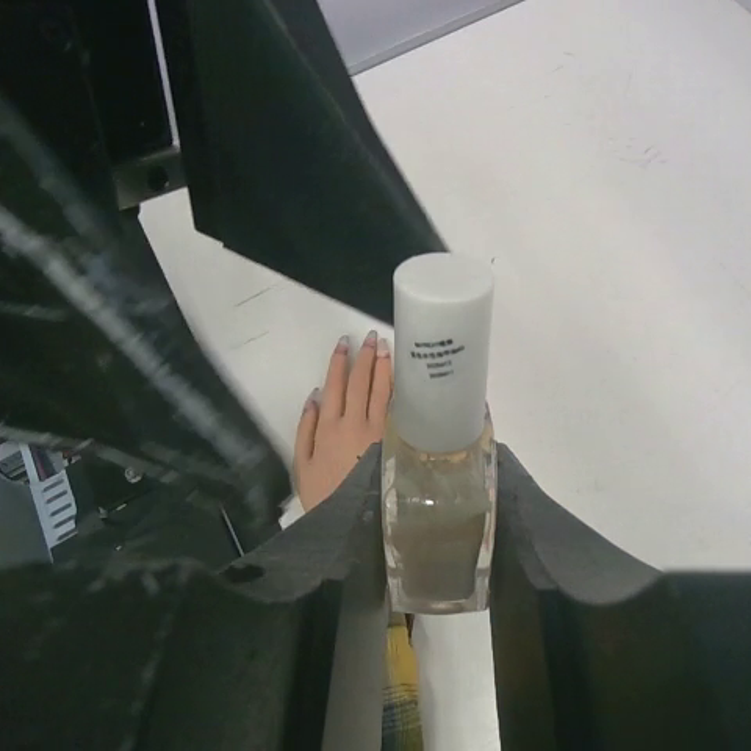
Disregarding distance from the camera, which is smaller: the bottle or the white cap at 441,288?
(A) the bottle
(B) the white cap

B

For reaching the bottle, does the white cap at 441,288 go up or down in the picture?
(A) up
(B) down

B

